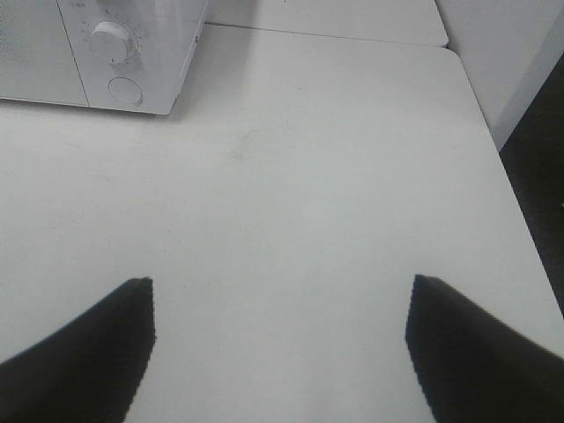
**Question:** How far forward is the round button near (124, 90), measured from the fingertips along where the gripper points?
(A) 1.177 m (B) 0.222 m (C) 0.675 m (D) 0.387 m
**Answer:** D

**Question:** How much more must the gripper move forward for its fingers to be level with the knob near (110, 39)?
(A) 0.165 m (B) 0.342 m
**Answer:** B

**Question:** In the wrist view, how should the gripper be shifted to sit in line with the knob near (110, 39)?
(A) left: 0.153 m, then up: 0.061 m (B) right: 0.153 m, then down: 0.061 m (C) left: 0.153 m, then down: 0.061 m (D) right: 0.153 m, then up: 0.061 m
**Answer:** A

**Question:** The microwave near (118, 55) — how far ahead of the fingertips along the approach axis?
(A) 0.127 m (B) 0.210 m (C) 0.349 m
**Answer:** C

